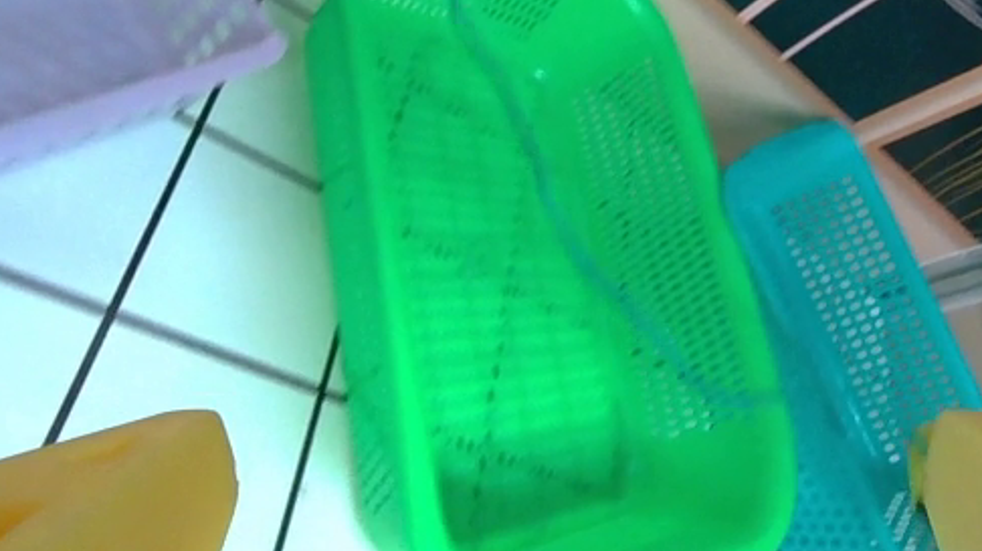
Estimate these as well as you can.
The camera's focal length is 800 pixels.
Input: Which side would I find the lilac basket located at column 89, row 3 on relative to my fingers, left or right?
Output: left
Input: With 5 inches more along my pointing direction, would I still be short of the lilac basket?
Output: yes
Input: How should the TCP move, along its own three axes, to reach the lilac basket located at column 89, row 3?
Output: left: 8.8 inches, down: 1.0 inches, forward: 11.4 inches
